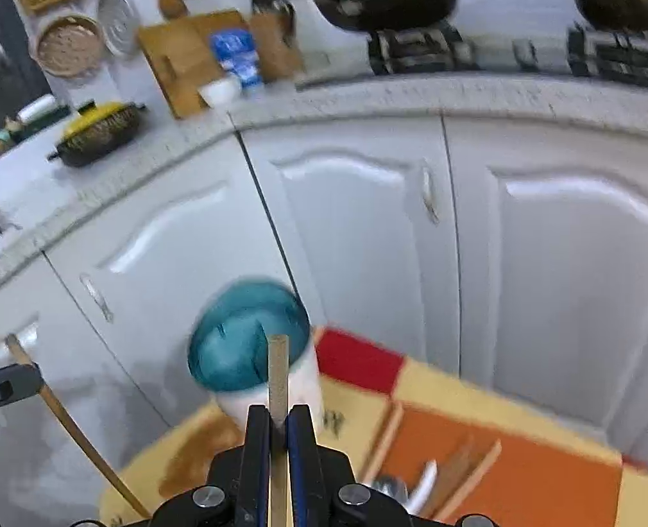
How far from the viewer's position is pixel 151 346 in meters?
0.72

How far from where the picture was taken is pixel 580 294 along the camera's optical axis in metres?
0.53

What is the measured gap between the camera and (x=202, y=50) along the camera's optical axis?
0.95 metres

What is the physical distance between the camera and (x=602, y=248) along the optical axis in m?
0.47

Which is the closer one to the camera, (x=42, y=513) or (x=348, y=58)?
(x=42, y=513)

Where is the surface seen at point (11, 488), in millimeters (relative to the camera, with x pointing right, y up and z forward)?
(-585, -412, 482)

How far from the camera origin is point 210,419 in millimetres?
433

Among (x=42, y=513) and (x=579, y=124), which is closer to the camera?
(x=579, y=124)

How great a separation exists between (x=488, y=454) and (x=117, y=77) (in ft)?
4.28

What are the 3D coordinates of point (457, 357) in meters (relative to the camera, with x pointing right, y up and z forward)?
(0.290, -0.193, 0.800)

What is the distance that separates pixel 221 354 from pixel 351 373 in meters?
0.16

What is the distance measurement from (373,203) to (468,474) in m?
0.50

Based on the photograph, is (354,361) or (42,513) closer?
(354,361)

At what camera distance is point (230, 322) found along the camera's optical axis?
39.9cm

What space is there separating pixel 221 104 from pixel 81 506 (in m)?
1.01

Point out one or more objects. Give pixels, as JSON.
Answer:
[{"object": "pale chopstick", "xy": [277, 479]}]

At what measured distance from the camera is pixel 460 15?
0.87m

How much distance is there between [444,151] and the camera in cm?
56.5
